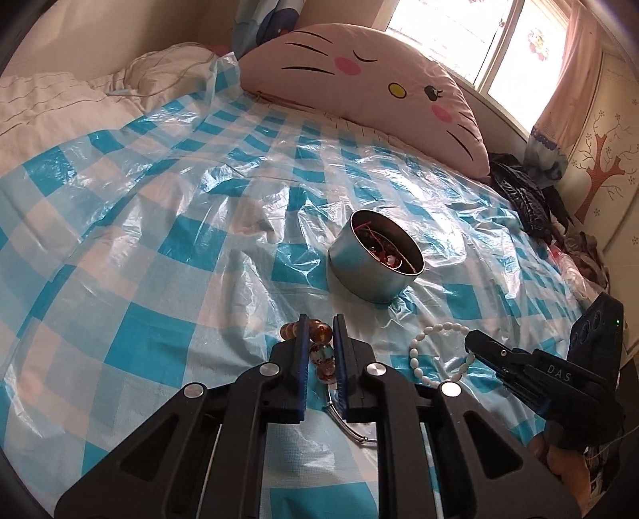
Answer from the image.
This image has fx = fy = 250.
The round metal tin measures 8.9 cm across.
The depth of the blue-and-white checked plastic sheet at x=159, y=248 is 19.0 cm.
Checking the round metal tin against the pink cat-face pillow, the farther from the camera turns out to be the pink cat-face pillow.
